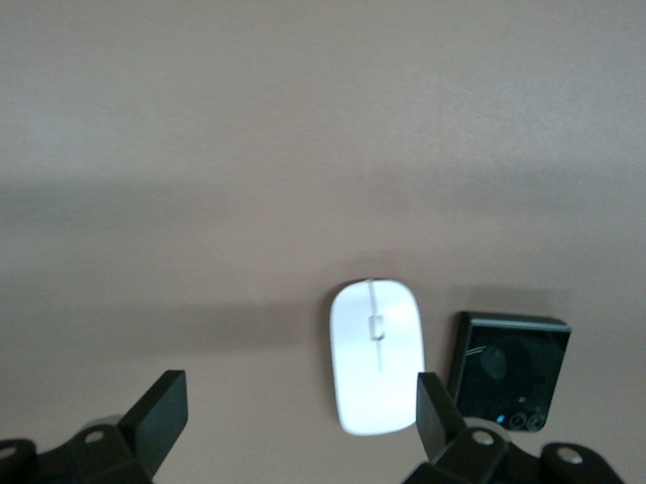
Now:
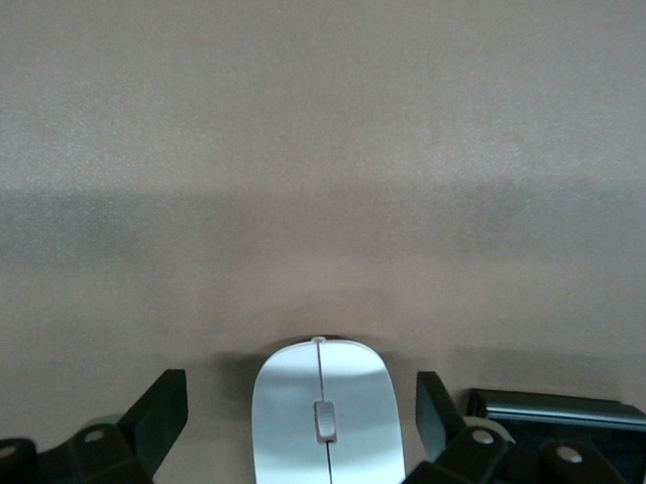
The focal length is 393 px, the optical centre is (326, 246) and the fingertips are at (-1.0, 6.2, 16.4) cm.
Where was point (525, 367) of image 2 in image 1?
[495, 297]
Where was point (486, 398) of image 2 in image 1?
[470, 315]
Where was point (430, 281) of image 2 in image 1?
[438, 241]
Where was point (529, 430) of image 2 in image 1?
[496, 332]
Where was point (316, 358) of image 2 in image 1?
[370, 290]
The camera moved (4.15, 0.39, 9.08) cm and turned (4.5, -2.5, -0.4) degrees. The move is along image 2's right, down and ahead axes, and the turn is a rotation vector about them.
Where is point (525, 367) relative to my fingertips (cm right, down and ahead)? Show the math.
In image 1: (495, 297)
Lens distortion: small
Without the rotation = (495, 297) rotated by (-4.5, 2.5, 0.4) degrees = (518, 331)
Parallax in y = 331 - 367 = -36 px
Pixels from centre = 331 - 246 = 85 px
Depth = (focal length * move down - pixels from centre * move ahead) / parallax = (393 * 0.39 - 85 * 9.08) / (-36) = (153.27 - 771.8) / (-36) = -618.53 / (-36) = 17.2 cm
Right of the camera = (x - centre x) * depth / focal length = (525 - 326) * 17.2 / 393 = 8.7 cm
Down from the camera = (y - centre y) * depth / focal length = (367 - 246) * 17.2 / 393 = 5.3 cm
Offset = (right, down, depth) - fingertips = (8.7, 5.3, 17.2) - (-1.0, 6.2, 16.4) = (9.7, -0.9, 0.8) cm
Would closing now pinch that exact spot? no
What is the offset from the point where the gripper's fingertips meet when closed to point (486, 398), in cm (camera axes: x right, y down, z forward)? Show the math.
In image 1: (470, 315)
Lens distortion: small
Without the rotation = (470, 315) rotated by (-4.5, 2.5, 0.4) degrees = (492, 350)
Parallax in y = 350 - 398 = -48 px
Pixels from centre = 350 - 246 = 104 px
Depth = (focal length * move down - pixels from centre * move ahead) / parallax = (393 * 0.39 - 104 * 9.08) / (-48) = (153.27 - 944.32) / (-48) = -791.05 / (-48) = 16.5 cm
Right of the camera = (x - centre x) * depth / focal length = (486 - 326) * 16.5 / 393 = 6.7 cm
Down from the camera = (y - centre y) * depth / focal length = (398 - 246) * 16.5 / 393 = 6.4 cm
Offset = (right, down, depth) - fingertips = (6.7, 6.4, 16.5) - (-1.0, 6.2, 16.4) = (7.7, 0.2, 0.1) cm
Would closing now pinch that exact spot? no
